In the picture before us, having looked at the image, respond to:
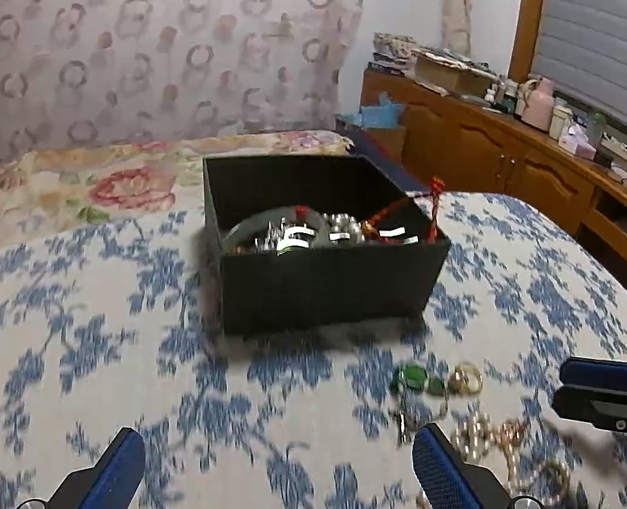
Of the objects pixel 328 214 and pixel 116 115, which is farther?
pixel 116 115

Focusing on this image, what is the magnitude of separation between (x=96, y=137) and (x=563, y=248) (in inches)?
79.97

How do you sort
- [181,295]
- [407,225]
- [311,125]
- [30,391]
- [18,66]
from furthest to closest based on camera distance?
[311,125]
[18,66]
[407,225]
[181,295]
[30,391]

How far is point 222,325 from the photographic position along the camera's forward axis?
196mm

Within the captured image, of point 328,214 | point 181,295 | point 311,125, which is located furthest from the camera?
point 311,125

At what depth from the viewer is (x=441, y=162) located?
5.676ft

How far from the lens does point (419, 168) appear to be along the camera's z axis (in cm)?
187.8

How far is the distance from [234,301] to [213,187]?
4.61 inches

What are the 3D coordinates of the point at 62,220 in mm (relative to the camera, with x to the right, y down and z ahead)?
(-610, -112, 800)

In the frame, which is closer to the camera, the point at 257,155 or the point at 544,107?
the point at 257,155

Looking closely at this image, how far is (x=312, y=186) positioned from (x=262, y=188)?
0.039 meters

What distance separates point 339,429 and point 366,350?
5.4 cm

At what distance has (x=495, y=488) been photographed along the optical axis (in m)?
0.072

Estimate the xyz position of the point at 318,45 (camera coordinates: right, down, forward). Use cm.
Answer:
(4.9, -118.3, 192.5)

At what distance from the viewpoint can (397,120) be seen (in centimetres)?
192.4

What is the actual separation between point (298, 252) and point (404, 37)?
95.34 inches

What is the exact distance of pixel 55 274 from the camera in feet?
0.750

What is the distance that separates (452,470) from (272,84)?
2.157 metres

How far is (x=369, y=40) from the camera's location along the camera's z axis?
2059 mm

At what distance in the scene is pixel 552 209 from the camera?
122.6 centimetres

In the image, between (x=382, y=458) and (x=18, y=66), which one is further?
(x=18, y=66)

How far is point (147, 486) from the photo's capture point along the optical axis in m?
0.126

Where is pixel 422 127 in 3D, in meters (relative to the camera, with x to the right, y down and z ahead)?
(0.546, -0.657, 1.812)
